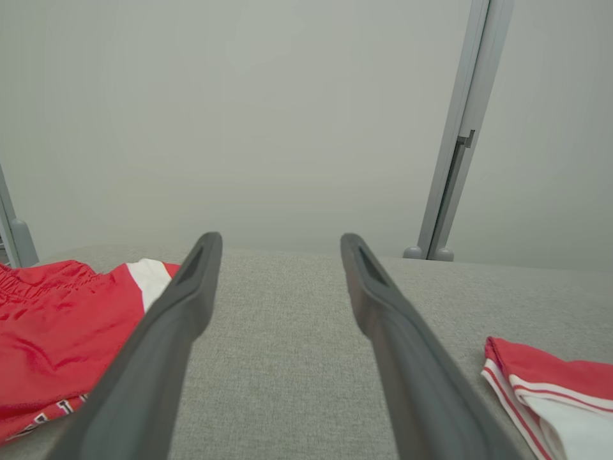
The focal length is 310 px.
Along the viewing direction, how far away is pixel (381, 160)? 65.2 cm or so.
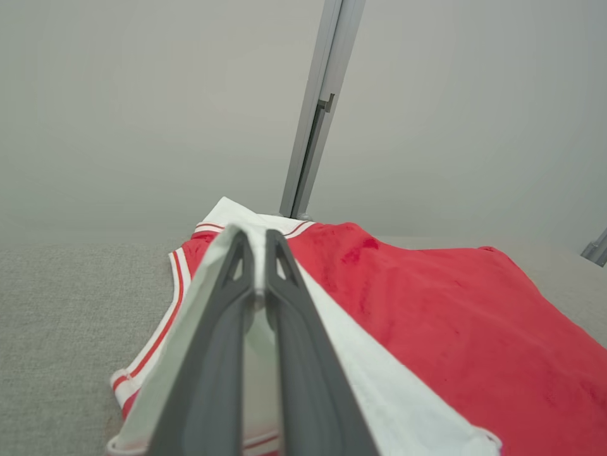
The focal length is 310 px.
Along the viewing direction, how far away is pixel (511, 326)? 30.5 cm or so.
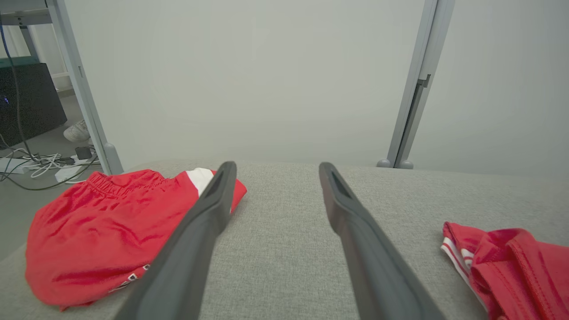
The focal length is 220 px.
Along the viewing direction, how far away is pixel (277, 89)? 64.2 cm or so.
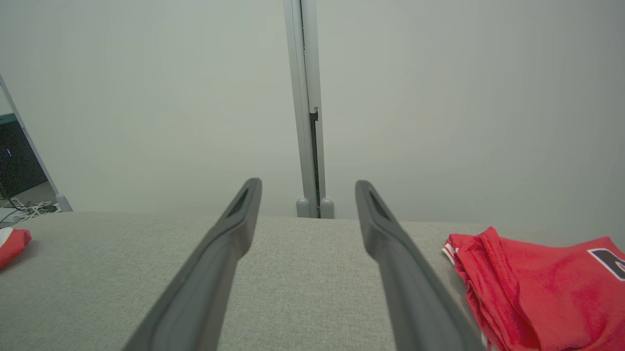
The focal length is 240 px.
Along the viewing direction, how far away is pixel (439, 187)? 61.1 cm or so.
